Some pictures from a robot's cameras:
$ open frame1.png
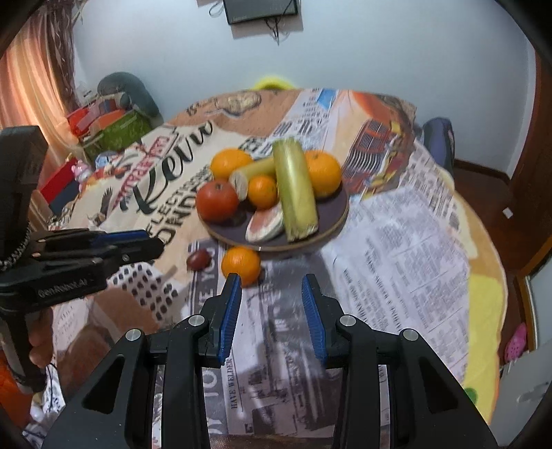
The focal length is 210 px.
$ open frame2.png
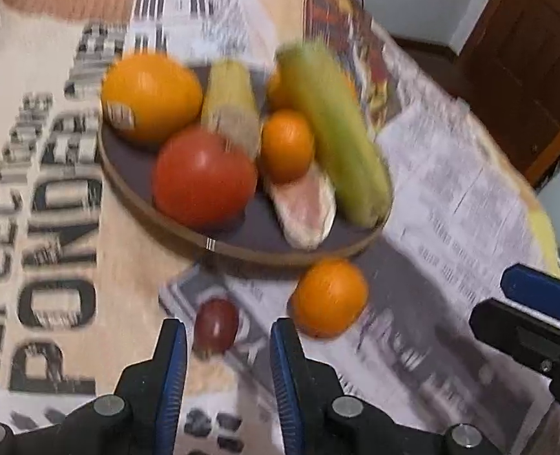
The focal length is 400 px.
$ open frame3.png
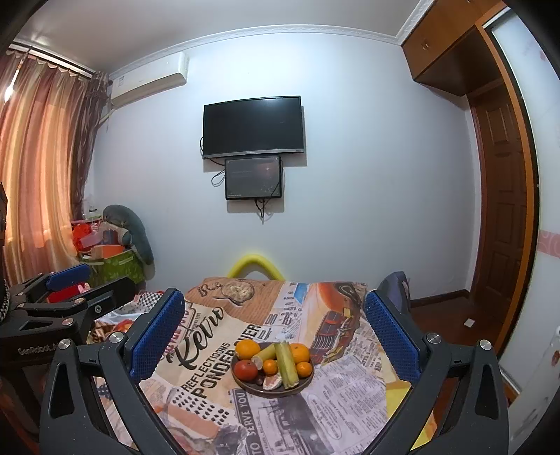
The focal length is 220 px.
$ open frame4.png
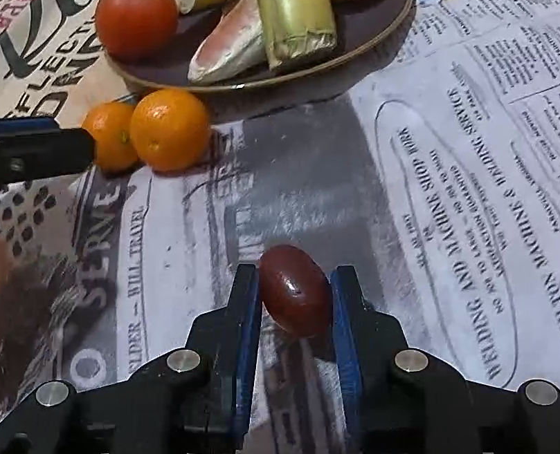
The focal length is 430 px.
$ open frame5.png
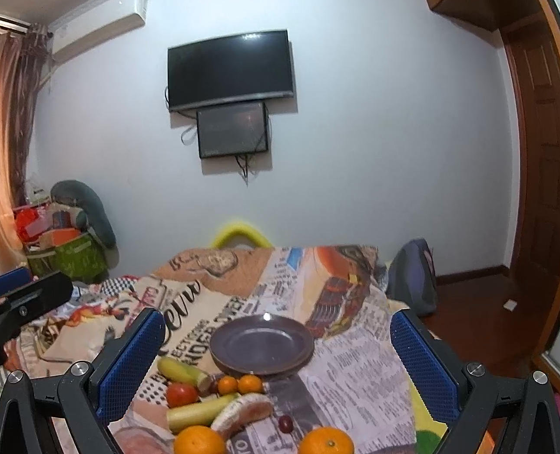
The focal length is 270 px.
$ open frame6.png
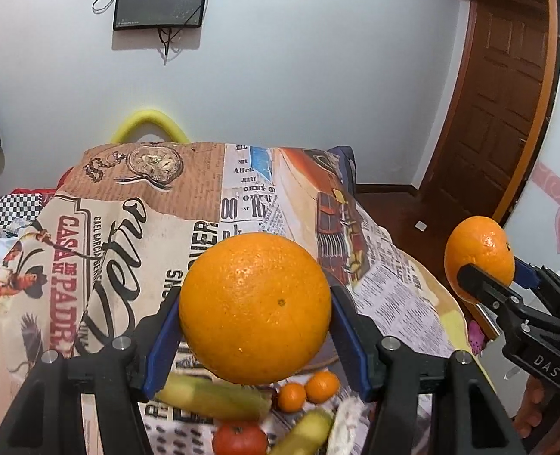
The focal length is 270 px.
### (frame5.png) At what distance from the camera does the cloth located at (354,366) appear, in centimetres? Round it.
40 cm

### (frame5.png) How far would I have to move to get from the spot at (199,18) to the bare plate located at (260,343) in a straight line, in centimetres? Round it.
184 cm

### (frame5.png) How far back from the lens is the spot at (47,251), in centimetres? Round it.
116 cm

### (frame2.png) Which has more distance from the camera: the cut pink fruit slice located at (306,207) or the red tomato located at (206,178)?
the cut pink fruit slice

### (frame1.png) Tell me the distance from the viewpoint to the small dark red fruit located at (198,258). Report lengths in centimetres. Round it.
22 cm

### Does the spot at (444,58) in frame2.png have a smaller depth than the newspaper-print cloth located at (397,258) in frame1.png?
no

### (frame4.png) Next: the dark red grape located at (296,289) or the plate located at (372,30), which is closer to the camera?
the dark red grape

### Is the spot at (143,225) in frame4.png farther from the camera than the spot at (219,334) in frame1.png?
yes

